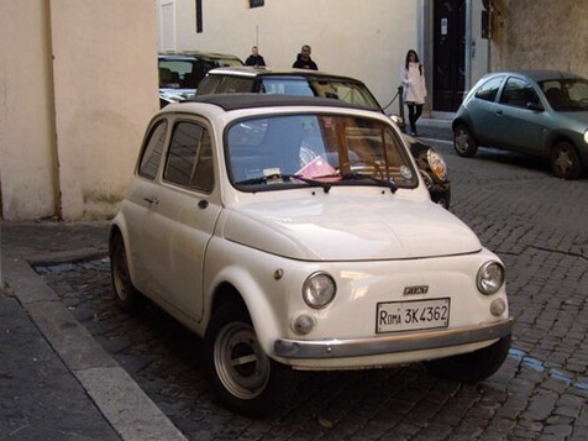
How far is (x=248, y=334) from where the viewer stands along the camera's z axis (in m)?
4.70

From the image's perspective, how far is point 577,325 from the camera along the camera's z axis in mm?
6757

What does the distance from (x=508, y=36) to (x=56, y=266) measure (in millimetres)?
14338

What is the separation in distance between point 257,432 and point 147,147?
264 cm

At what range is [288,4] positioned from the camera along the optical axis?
2703cm

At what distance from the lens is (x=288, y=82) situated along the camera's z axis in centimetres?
1088

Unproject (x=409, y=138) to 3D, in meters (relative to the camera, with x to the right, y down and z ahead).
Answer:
(1.30, -0.92, 10.35)

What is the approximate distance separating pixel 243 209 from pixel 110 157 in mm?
5369

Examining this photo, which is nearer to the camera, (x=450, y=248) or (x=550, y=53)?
(x=450, y=248)

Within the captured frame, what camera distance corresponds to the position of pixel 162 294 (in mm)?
5807

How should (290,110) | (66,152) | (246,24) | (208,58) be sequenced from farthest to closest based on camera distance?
1. (246,24)
2. (208,58)
3. (66,152)
4. (290,110)

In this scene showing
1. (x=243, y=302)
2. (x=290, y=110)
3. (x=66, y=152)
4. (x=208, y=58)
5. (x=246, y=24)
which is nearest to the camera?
(x=243, y=302)

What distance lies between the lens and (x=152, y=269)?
5.95 m

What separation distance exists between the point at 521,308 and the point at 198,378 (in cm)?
289

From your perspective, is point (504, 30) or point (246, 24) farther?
point (246, 24)

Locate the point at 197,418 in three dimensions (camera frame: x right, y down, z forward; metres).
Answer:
(-0.52, 1.06, 4.88)

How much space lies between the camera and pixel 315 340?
14.3 feet

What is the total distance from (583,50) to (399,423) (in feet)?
50.1

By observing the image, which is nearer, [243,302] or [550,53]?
[243,302]

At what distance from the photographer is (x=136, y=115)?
1019cm

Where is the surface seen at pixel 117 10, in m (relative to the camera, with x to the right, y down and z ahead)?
(-1.92, -2.29, 9.98)

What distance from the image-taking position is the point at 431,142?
1907 centimetres

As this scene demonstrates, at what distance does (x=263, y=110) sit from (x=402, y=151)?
0.96 meters
